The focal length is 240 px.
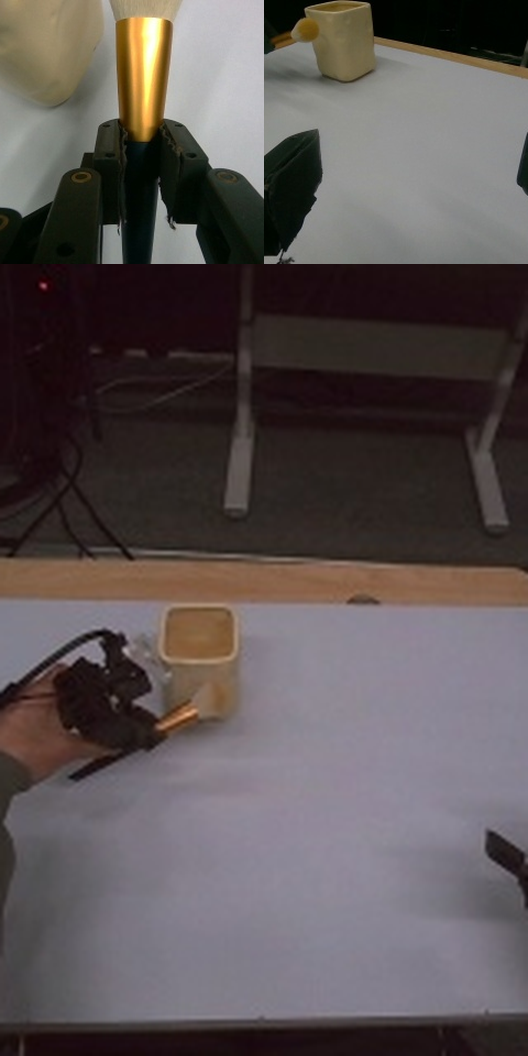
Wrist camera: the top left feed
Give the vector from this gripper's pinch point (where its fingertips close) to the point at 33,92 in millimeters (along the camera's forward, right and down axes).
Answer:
(21, -60, -31)

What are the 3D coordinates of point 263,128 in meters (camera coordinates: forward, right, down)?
(0.177, 0.094, -0.003)

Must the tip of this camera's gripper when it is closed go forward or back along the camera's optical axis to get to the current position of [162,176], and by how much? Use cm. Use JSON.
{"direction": "back", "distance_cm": 2.4}

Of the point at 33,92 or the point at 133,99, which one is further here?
the point at 33,92

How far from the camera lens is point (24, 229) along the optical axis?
5.9 cm

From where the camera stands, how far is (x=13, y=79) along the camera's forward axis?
11.6cm

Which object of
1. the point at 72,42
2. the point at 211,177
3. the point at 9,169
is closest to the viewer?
the point at 211,177

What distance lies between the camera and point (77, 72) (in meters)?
0.158

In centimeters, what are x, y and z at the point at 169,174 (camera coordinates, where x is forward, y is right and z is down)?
(8.1, 1.3, 1.4)

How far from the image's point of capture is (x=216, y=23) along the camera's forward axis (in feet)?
0.623

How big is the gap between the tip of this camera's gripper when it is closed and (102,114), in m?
0.069

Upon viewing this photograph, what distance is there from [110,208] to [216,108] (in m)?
0.130

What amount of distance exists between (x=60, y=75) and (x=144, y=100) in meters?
0.075

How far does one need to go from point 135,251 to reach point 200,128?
4.28 inches

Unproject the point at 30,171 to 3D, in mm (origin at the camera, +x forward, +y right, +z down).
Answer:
(168, -73, 29)

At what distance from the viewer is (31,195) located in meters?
0.165

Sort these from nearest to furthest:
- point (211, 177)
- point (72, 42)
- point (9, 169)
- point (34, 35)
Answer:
point (211, 177)
point (34, 35)
point (72, 42)
point (9, 169)

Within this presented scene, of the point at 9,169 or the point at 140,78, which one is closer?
the point at 140,78

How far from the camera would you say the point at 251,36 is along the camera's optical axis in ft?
0.619

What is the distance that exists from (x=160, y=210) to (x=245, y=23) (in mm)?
157

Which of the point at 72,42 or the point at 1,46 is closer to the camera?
the point at 1,46

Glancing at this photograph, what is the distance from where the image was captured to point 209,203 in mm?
69

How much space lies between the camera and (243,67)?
7.26 inches

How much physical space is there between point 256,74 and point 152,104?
13.6cm

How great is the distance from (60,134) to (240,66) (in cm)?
14.4

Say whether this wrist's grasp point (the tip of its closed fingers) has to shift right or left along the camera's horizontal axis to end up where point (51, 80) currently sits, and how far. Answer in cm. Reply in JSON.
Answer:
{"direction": "left", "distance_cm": 4.8}

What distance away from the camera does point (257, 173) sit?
17.1cm
